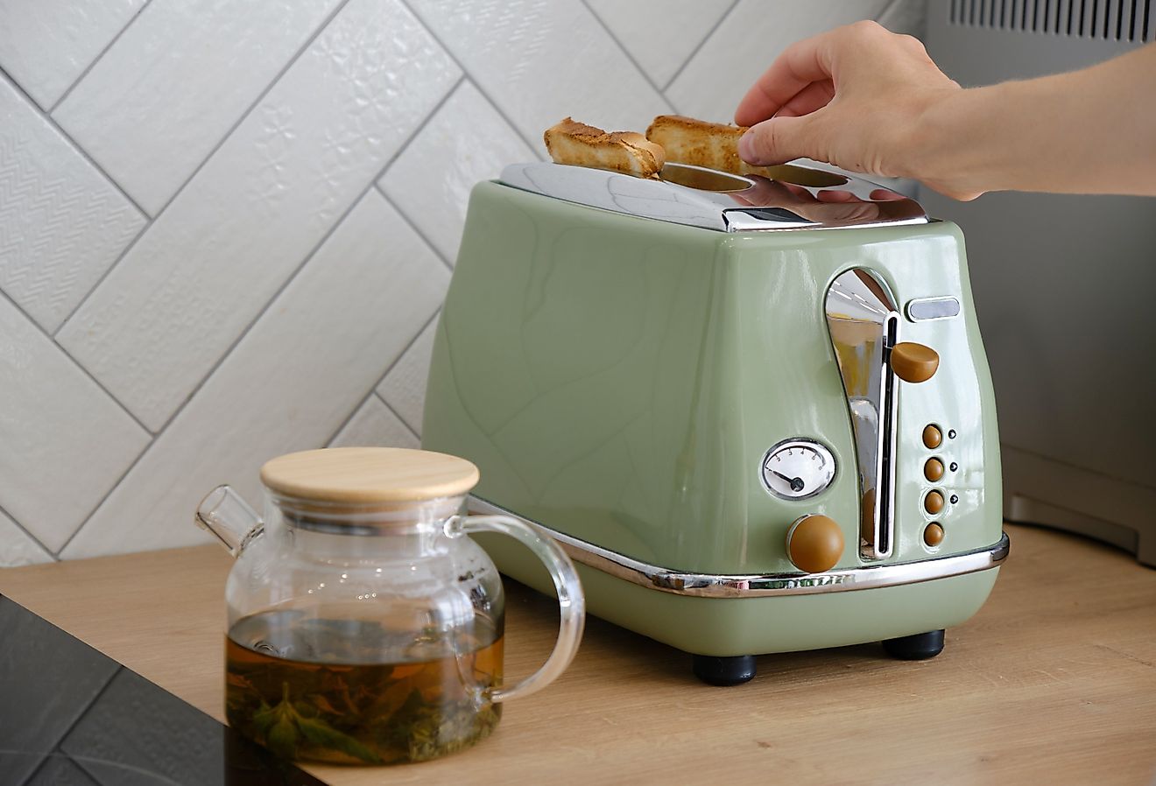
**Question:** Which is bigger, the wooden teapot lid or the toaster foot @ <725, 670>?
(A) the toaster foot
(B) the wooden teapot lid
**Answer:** (B)

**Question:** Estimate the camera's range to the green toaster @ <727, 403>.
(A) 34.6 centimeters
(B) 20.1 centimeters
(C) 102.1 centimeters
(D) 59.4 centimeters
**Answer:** (C)

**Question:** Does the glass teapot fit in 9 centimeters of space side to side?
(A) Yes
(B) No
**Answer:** (B)

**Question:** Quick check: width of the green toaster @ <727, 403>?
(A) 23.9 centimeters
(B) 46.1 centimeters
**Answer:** (A)

